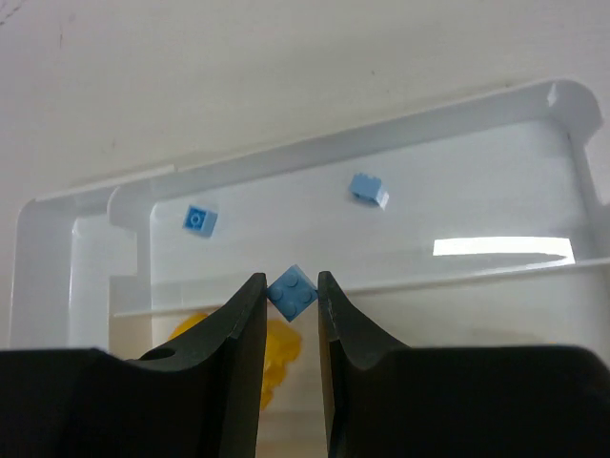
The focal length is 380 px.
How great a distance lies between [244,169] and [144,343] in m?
0.129

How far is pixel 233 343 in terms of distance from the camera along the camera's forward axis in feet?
0.268

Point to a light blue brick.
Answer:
(294, 294)

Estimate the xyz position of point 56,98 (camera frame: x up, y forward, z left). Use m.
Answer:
(0.117, 0.328, 0.221)

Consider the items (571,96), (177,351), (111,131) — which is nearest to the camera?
(177,351)

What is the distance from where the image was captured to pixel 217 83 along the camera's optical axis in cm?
26.9

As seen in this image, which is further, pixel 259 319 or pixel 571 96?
pixel 571 96

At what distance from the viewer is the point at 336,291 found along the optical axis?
11.9 cm

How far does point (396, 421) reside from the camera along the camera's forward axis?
0.127 feet

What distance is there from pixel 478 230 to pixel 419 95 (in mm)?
85

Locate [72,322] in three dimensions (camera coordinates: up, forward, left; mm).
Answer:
(-68, 279, 175)

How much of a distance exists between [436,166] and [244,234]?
0.396 feet

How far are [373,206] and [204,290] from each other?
0.119 metres

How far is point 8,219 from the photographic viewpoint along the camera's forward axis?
32.6 cm

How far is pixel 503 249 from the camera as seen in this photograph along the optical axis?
18.8 cm

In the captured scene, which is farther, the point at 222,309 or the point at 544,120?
the point at 544,120

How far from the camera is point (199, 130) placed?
0.879ft

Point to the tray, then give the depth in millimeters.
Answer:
(381, 136), 201 millimeters

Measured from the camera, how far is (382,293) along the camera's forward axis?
0.204 metres
